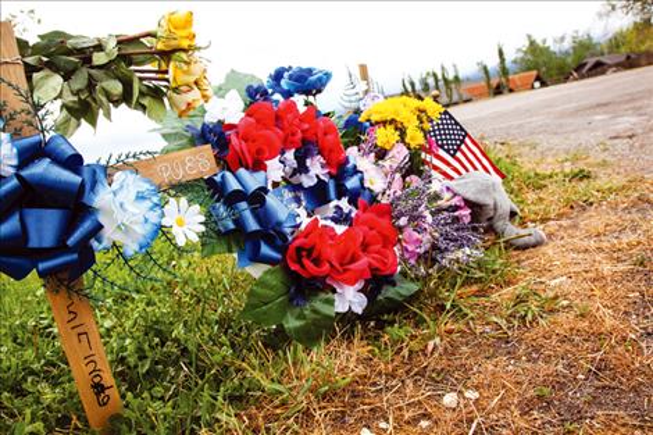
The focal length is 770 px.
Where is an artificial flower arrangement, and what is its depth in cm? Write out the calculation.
Position in the image: (324, 206)
Endpoints: (207, 109), (416, 284)
Apparent size = sqrt((416 - 207)**2 + (284 - 109)**2) = 273 px
Physical size ~ 47.3 cm
Depth = focal length * physical size / apparent size = 770 * 47.3 / 273 = 133.4 cm
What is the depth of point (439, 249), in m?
1.53
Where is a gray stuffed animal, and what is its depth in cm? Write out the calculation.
Position in the image: (495, 209)
Endpoints: (459, 177), (538, 245)
Apparent size = sqrt((538 - 459)**2 + (245 - 177)**2) = 104 px
Physical size ~ 22.6 cm
Depth = focal length * physical size / apparent size = 770 * 22.6 / 104 = 167.3 cm
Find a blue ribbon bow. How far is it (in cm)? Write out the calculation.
Position in the image: (252, 216)
Endpoints: (222, 171), (281, 259)
Apparent size = sqrt((281 - 222)**2 + (259 - 171)**2) = 106 px
Physical size ~ 17.0 cm
Depth = focal length * physical size / apparent size = 770 * 17.0 / 106 = 123.5 cm
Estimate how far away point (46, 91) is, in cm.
107.6
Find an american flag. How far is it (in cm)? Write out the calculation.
Position in the image: (455, 150)
Endpoints: (428, 131), (502, 178)
Apparent size = sqrt((502 - 428)**2 + (178 - 131)**2) = 88 px
Physical size ~ 21.5 cm
Depth = focal length * physical size / apparent size = 770 * 21.5 / 88 = 188.1 cm
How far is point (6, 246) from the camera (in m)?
0.98
